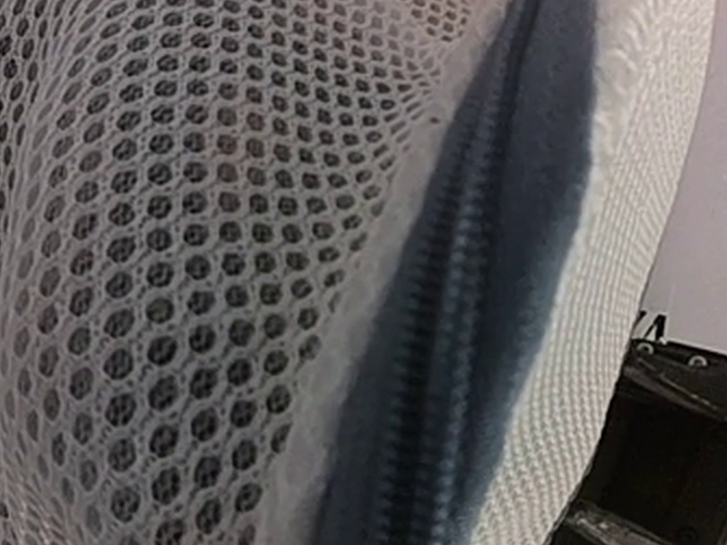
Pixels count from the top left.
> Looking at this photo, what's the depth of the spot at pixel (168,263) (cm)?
8.1
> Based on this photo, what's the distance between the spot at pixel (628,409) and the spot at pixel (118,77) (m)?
0.207
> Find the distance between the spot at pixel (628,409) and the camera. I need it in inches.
9.5
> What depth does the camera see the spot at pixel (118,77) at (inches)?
3.5
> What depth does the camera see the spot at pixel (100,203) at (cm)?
8.3
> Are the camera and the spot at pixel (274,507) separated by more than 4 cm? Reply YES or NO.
YES
